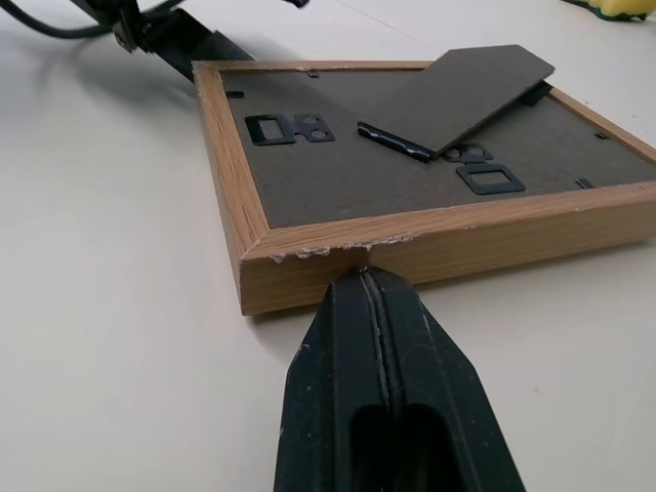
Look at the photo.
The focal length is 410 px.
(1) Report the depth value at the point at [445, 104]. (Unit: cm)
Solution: 16.3
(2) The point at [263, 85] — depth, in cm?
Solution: 16.8
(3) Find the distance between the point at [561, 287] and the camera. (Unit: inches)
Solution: 5.7
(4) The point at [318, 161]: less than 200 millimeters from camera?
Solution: yep
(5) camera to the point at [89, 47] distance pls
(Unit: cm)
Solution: 22.4
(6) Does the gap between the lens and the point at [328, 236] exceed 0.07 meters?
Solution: yep
